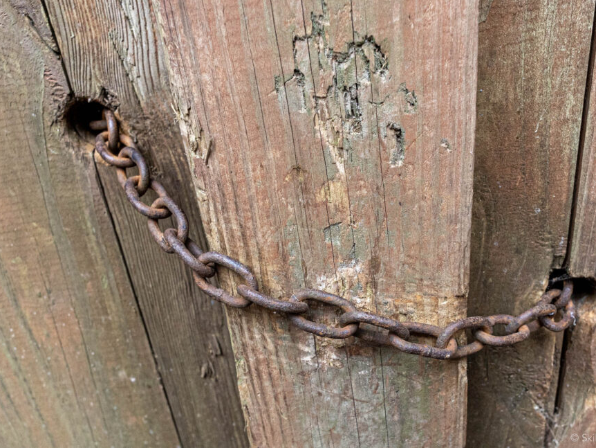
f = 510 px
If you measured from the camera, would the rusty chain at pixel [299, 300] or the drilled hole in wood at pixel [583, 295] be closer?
the rusty chain
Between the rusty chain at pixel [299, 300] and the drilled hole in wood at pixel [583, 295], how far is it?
about 0.166 m
